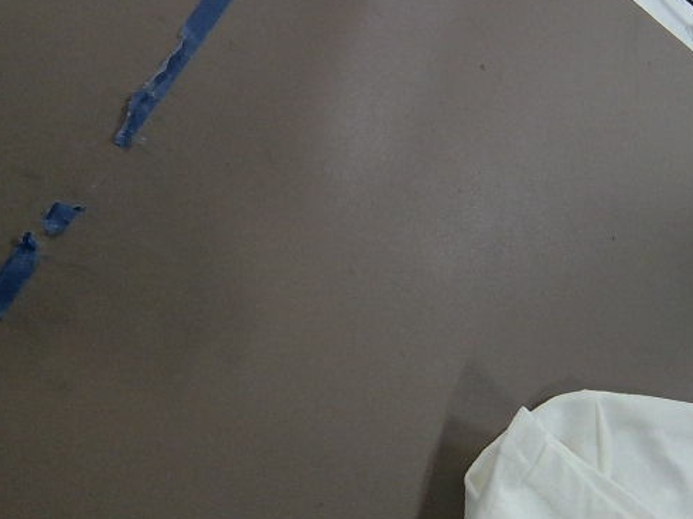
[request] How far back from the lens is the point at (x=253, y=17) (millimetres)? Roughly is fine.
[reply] 282
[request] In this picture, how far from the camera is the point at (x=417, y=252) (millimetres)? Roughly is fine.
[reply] 288
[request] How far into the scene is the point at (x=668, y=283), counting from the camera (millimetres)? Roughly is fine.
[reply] 348
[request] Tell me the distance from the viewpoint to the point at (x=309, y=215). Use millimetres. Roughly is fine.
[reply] 271
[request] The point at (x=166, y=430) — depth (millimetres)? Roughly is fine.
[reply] 229
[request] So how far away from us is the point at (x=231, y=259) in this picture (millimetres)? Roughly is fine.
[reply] 253
